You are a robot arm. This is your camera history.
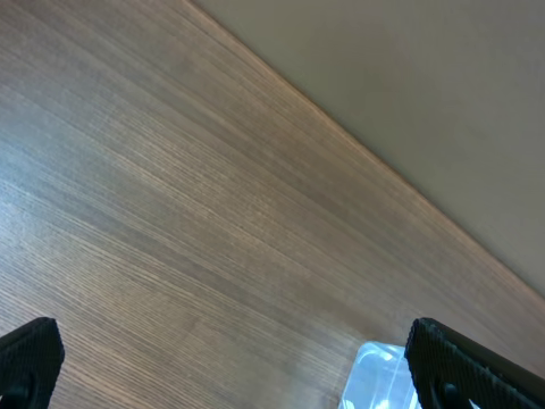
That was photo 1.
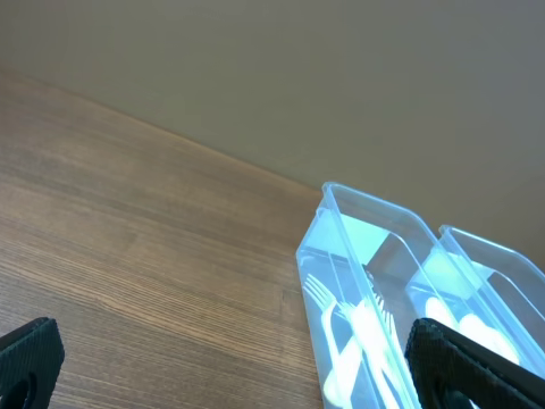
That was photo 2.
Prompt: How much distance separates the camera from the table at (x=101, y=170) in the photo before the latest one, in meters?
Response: Around 0.336 m.

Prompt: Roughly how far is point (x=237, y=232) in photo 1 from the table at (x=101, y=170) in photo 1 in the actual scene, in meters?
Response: That's roughly 0.148 m.

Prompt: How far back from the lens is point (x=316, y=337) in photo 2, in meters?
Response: I'd say 0.341 m.

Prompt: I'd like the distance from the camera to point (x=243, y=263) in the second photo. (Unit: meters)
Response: Roughly 0.404 m.

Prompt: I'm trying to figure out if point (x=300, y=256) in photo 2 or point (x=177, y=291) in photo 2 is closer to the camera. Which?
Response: Point (x=177, y=291) in photo 2, I think.

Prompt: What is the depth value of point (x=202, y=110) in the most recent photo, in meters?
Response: Close to 0.592 m.

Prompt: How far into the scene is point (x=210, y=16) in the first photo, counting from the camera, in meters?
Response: It's 0.410 m away.

